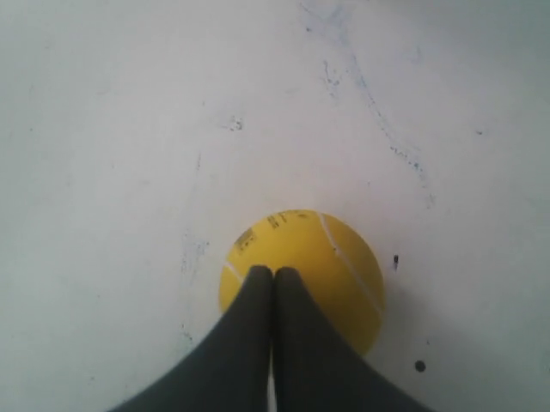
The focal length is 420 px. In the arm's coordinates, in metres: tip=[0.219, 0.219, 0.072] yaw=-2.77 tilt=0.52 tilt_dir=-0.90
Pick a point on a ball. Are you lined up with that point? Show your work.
Ball: at (304, 235)
Going straight down, the gripper lands at: (294, 282)
Error right in the image ≈ 0.008 m
Error up in the image ≈ 0.018 m
Image right, in the arm's axes = (cos(yaw), sin(yaw)) = (cos(-2.77), sin(-2.77)) = (-0.932, -0.363)
Image up, in the arm's axes = (-sin(yaw), cos(yaw)) = (0.363, -0.932)
Move = error right * image right + error up * image up = 0.008 * (-0.932, -0.363) + 0.018 * (0.363, -0.932) = (-0.001, -0.020) m
New position = tip + move = (0.219, 0.219) + (-0.001, -0.020) = (0.218, 0.199) m
Distance to move = sqrt((-0.001)^2 + (-0.020)^2) = 0.02002 m
Lined up (within 0.02 m)? 0.02002 >= 0.02, so no
